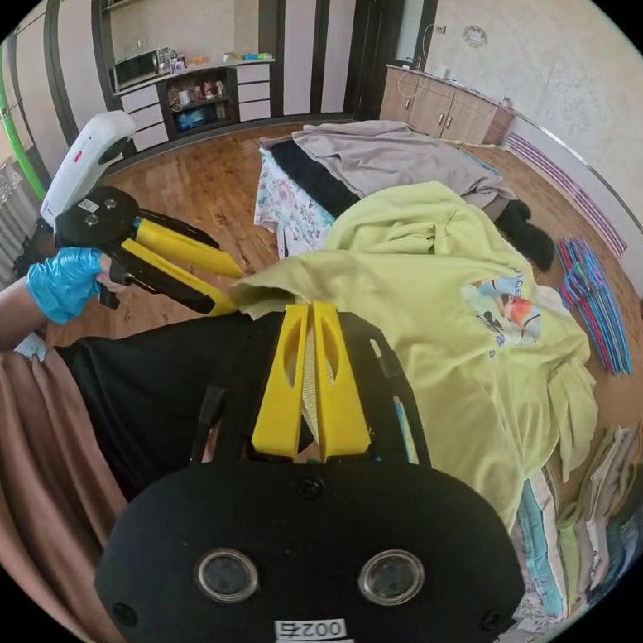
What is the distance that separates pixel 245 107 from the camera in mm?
2241

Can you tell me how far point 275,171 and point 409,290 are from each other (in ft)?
2.272

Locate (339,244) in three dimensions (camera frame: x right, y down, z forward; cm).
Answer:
(4.4, -18.0, 52.2)

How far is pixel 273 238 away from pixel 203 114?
109.42 inches

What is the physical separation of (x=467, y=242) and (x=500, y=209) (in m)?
0.383

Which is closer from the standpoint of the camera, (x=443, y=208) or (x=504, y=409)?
(x=504, y=409)

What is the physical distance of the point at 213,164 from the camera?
1.964 meters

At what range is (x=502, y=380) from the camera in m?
0.334

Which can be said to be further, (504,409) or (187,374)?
(504,409)

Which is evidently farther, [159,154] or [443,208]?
[159,154]

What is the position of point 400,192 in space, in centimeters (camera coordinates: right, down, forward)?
(18.8, -29.9, 47.4)

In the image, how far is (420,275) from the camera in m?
0.375

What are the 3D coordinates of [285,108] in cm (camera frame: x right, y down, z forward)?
(-49.3, -313.7, 250.8)

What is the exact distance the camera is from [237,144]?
225.4 centimetres

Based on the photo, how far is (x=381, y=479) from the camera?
0.049 meters

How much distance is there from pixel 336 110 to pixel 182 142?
8.237 ft

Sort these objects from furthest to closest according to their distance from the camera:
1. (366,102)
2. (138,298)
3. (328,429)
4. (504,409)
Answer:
1. (366,102)
2. (138,298)
3. (504,409)
4. (328,429)

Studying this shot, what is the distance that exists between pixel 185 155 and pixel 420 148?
279.1 centimetres

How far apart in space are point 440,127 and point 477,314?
2544 mm

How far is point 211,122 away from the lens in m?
2.321

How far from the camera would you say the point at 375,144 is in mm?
680

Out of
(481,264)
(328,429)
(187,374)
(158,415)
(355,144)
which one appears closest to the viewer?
(328,429)

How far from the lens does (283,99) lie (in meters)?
2.366
